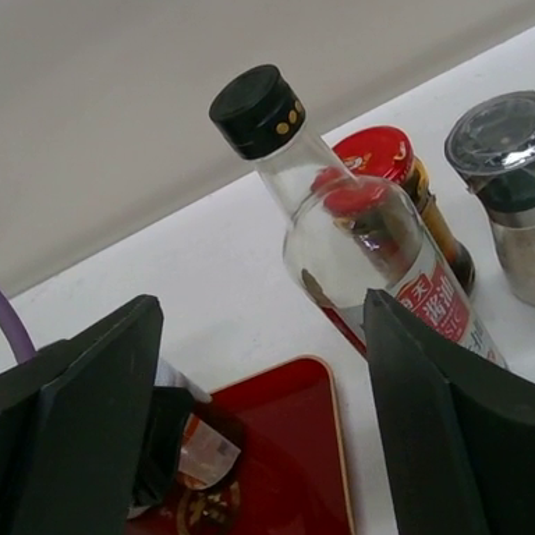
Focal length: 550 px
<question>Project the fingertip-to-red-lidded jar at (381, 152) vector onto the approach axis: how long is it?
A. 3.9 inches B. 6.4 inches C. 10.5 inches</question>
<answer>B.</answer>
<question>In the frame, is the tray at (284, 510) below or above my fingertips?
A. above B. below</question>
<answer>B.</answer>
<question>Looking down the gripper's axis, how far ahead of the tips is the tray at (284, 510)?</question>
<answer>0.4 inches.</answer>
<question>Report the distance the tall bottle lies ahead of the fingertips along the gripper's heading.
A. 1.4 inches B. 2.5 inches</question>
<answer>B.</answer>
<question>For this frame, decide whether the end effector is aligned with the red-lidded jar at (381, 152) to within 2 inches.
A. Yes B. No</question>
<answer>B.</answer>
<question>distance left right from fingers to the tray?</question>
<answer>Right: 0.3 inches.</answer>
